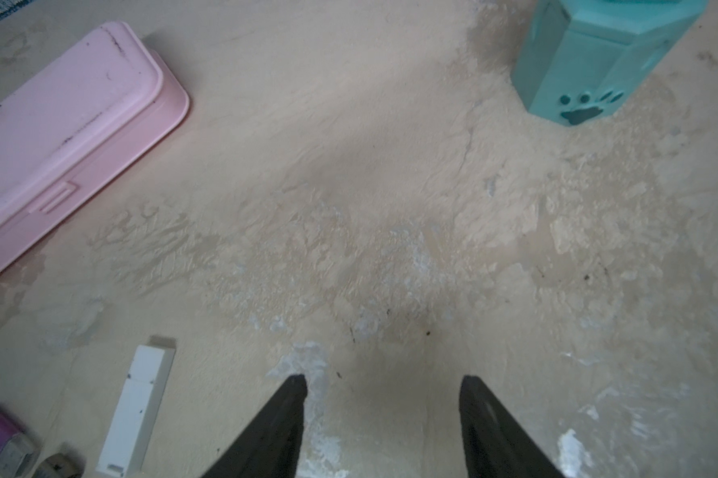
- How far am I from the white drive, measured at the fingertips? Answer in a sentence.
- The distance separating the white drive from the fingertips is 14.0 cm.
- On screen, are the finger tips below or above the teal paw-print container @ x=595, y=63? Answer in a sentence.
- The finger tips appear below the teal paw-print container @ x=595, y=63 in the photo.
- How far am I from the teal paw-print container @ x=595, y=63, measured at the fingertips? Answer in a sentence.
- The distance separating the teal paw-print container from the fingertips is 15.7 cm.
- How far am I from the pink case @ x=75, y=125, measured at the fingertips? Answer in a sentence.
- The distance separating the pink case from the fingertips is 24.0 cm.
